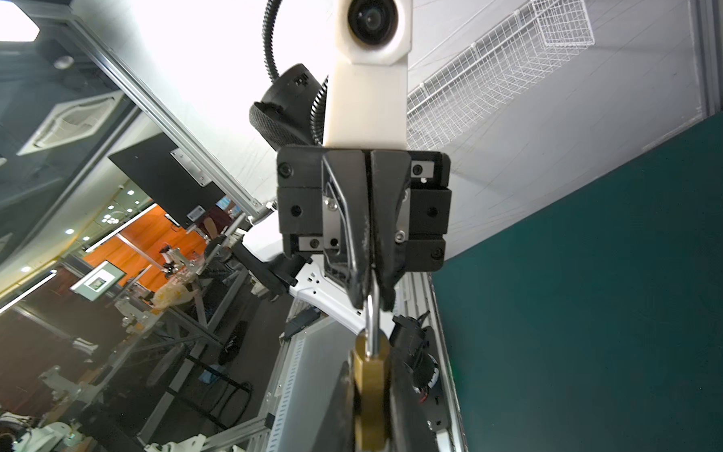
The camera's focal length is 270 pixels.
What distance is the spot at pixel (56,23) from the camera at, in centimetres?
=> 55.8 cm or so.
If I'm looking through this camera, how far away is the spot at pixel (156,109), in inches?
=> The spot at pixel (156,109) sits about 25.4 in away.
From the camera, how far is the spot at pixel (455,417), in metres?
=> The spot at pixel (455,417) sits about 0.473 m away.
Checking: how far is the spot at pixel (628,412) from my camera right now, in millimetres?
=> That's 344 mm.
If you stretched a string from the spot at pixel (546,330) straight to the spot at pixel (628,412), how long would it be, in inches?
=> Close to 5.6 in.
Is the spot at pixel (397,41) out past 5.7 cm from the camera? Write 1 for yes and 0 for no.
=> 1
